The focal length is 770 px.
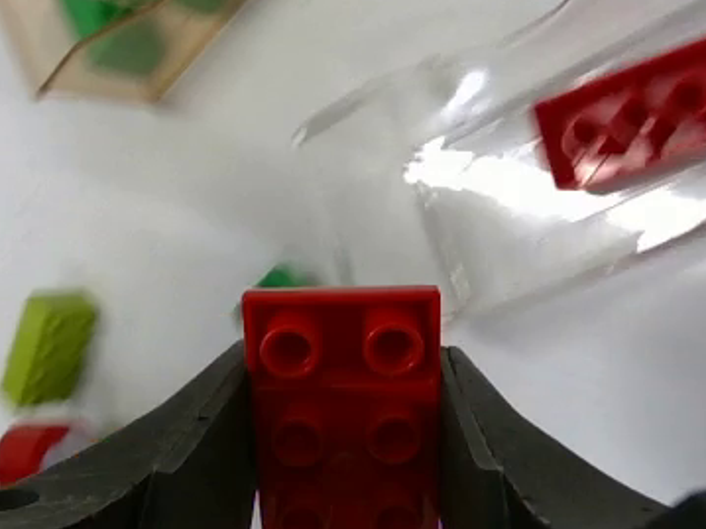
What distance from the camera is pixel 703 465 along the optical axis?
0.804ft

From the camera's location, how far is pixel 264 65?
1.147 feet

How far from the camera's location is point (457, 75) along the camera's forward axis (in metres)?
0.294

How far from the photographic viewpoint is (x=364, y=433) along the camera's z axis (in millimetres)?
127

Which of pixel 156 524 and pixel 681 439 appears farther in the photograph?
pixel 681 439

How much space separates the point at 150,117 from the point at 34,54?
6.4 cm

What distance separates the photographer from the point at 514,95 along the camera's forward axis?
0.920ft

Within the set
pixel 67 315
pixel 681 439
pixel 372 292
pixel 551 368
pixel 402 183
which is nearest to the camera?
pixel 372 292

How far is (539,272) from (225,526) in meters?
0.191

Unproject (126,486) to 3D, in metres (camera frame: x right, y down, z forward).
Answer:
(-0.023, 0.023, 0.081)

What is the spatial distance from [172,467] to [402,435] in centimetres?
4.9

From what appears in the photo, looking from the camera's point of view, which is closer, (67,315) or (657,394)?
(657,394)

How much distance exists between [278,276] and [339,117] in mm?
72

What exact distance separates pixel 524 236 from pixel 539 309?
0.027 metres

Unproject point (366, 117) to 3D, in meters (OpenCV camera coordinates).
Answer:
(0.006, -0.061, 0.318)

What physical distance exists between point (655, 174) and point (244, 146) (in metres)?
0.185

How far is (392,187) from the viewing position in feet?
1.022

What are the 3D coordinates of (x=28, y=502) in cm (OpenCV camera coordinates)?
(-3.1, 2.3, 7.5)

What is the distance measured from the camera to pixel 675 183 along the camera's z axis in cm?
24.8

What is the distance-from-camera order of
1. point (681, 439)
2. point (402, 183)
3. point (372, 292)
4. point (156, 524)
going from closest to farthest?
1. point (156, 524)
2. point (372, 292)
3. point (681, 439)
4. point (402, 183)

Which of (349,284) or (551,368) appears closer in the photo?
(551,368)

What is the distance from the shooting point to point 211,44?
368mm

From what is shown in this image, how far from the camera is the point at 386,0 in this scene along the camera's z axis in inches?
12.25
